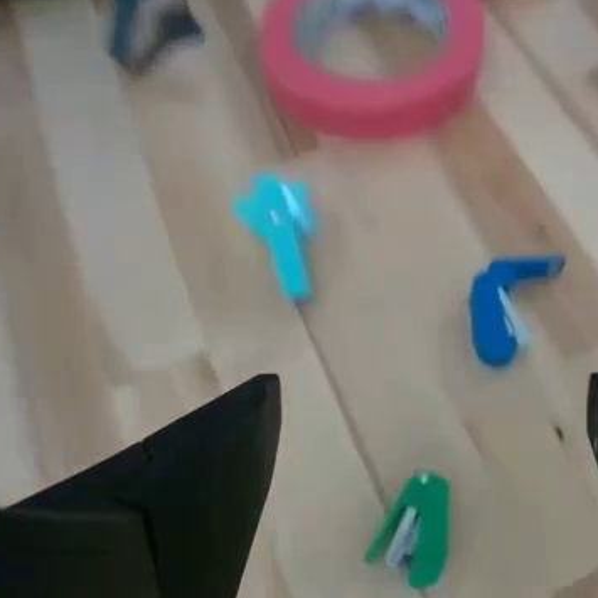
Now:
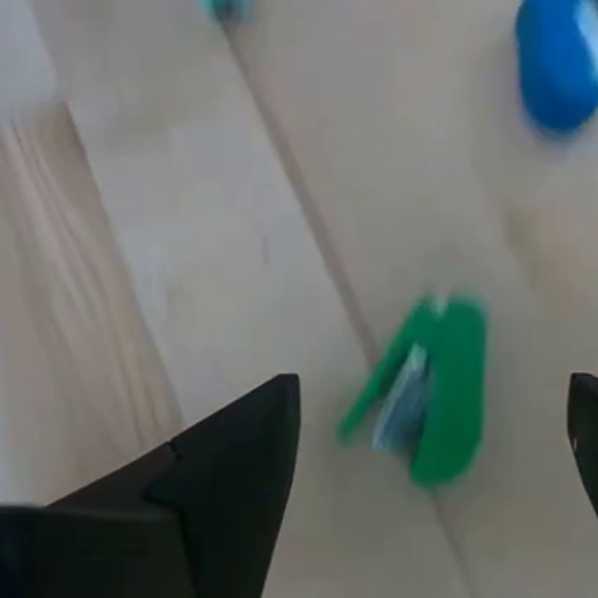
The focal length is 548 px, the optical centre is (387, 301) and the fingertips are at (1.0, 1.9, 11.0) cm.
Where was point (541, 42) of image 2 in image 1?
[480, 316]
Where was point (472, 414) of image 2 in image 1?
[445, 543]
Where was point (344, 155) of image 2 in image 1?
[368, 382]
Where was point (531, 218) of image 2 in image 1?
[479, 420]
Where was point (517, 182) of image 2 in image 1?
[472, 398]
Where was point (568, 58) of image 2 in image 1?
[495, 326]
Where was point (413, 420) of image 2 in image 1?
[410, 546]
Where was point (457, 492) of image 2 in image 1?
[438, 591]
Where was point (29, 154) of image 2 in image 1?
[188, 388]
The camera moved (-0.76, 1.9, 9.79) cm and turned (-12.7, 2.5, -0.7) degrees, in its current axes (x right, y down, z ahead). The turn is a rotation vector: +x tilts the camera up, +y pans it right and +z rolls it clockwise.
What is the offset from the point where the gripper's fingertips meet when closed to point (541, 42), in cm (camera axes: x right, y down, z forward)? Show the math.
In image 1: (480, 316)
Lens distortion: small
With the camera's turn undone = (480, 316) rotated by (12.7, -2.5, 0.7) degrees = (458, 194)
Parallax in y = 194 − 42 = 152 px
Pixels from centre = 194 − 301 = -107 px
Depth = (focal length × move down − pixels from centre × move ahead) / parallax = (548 × 1.9 − (-107) × 9.79) / 152 = (1041.2 − (-1047.53)) / 152 = 2088.73 / 152 = 13.7 cm
Right of the camera = (x − centre x) × depth / focal length = (541 − 387) × 13.7 / 548 = 3.8 cm
Down from the camera = (y − centre y) × depth / focal length = (42 − 301) × 13.7 / 548 = -6.5 cm
Offset = (right, down, depth) − fingertips = (3.8, -6.5, 13.7) − (1.0, 1.9, 11.0) = (2.8, -8.4, 2.7) cm
Between the fingers? no
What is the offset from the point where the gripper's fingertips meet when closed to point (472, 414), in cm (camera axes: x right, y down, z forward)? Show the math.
In image 1: (445, 543)
Lens distortion: small
With the camera's turn undone = (445, 543) rotated by (12.7, -2.5, 0.7) degrees = (416, 409)
Parallax in x = 416 − 472 = -56 px
Pixels from centre = 416 − 387 = 29 px
Depth = (focal length × move right − pixels from centre × move ahead) / parallax = (548 × (-0.76) − 29 × 9.79) / (-56) = (-416.48 − 283.91) / (-56) = -700.39 / (-56) = 12.5 cm
Right of the camera = (x − centre x) × depth / focal length = (472 − 387) × 12.5 / 548 = 1.9 cm
Down from the camera = (y − centre y) × depth / focal length = (414 − 301) × 12.5 / 548 = 2.6 cm
Offset = (right, down, depth) − fingertips = (1.9, 2.6, 12.5) − (1.0, 1.9, 11.0) = (0.9, 0.7, 1.5) cm
Between the fingers? maybe
